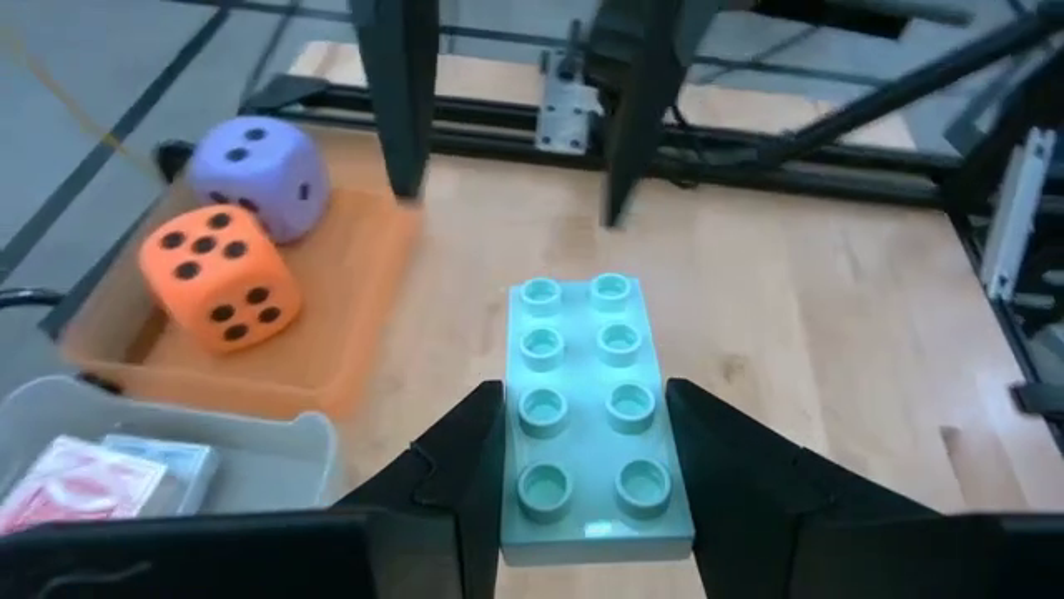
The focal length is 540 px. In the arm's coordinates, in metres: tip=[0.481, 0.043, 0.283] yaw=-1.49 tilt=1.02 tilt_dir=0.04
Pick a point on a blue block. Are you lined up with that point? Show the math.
Blue block: at (596, 509)
Going straight down, the gripper lands at: (586, 399)
Offset right in the picture ≈ 0.000 m
Offset up in the picture ≈ -0.024 m
Picture right, in the arm's axes = (cos(yaw), sin(yaw)) = (cos(-1.49), sin(-1.49)) = (0.081, -0.997)
Picture up, in the arm's axes = (-sin(yaw), cos(yaw)) = (0.997, 0.081)
Move = offset right × picture right + offset up × picture up = 0.000 × (0.081, -0.997) + (-0.024) × (0.997, 0.081) = (-0.024, -0.002) m
New position = tip + move = (0.481, 0.043) + (-0.024, -0.002) = (0.457, 0.041) m
Distance to move = √((-0.024)² + (-0.002)²) = 0.024 m
Lined up (within 0.02 m)? 0.024 ≥ 0.02, so no
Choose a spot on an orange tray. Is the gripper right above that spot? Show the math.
Orange tray: at (301, 373)
Going straight down, the gripper lands at: (586, 399)
Offset right in the picture ≈ -0.176 m
Offset up in the picture ≈ 0.162 m
Picture right, in the arm's axes = (cos(yaw), sin(yaw)) = (cos(-1.49), sin(-1.49)) = (0.081, -0.997)
Picture up, in the arm's axes = (-sin(yaw), cos(yaw)) = (0.997, 0.081)
Move = offset right × picture right + offset up × picture up = -0.176 × (0.081, -0.997) + 0.162 × (0.997, 0.081) = (0.147, 0.189) m
New position = tip + move = (0.481, 0.043) + (0.147, 0.189) = (0.628, 0.232) m
Distance to move = √(0.147² + 0.189²) = 0.239 m
Lined up (within 0.02 m)? 0.239 ≥ 0.02, so no
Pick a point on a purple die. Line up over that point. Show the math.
Purple die: at (256, 167)
Going straight down, the gripper lands at: (586, 399)
Offset right in the picture ≈ -0.223 m
Offset up in the picture ≈ 0.298 m
Picture right, in the arm's axes = (cos(yaw), sin(yaw)) = (cos(-1.49), sin(-1.49)) = (0.081, -0.997)
Picture up, in the arm's axes = (-sin(yaw), cos(yaw)) = (0.997, 0.081)
Move = offset right × picture right + offset up × picture up = -0.223 × (0.081, -0.997) + 0.298 × (0.997, 0.081) = (0.279, 0.246) m
New position = tip + move = (0.481, 0.043) + (0.279, 0.246) = (0.760, 0.289) m
Distance to move = √(0.279² + 0.246²) = 0.372 m
Lined up before moving (within 0.02 m)? 0.372 ≥ 0.02, so no
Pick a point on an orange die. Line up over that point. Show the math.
Orange die: at (211, 265)
Going straight down, the gripper lands at: (586, 399)
Offset right in the picture ≈ -0.222 m
Offset up in the picture ≈ 0.197 m
Picture right, in the arm's axes = (cos(yaw), sin(yaw)) = (cos(-1.49), sin(-1.49)) = (0.081, -0.997)
Picture up, in the arm's axes = (-sin(yaw), cos(yaw)) = (0.997, 0.081)
Move = offset right × picture right + offset up × picture up = -0.222 × (0.081, -0.997) + 0.197 × (0.997, 0.081) = (0.178, 0.237) m
New position = tip + move = (0.481, 0.043) + (0.178, 0.237) = (0.659, 0.280) m
Distance to move = √(0.178² + 0.237²) = 0.296 m
Lined up before moving (within 0.02 m)? 0.296 ≥ 0.02, so no
